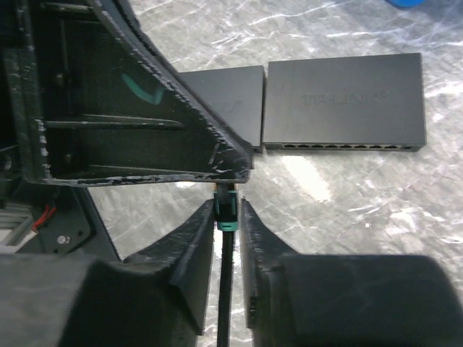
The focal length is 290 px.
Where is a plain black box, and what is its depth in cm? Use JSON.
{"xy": [356, 103], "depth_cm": 29.3}
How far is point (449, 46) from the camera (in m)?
0.309
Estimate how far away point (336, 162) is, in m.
0.309
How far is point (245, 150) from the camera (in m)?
0.126
